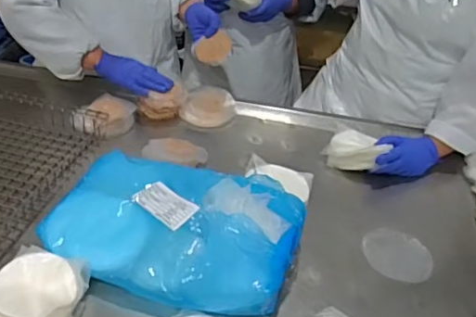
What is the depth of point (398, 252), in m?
0.950
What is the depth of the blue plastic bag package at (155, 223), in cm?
88.6
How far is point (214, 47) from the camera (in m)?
1.259
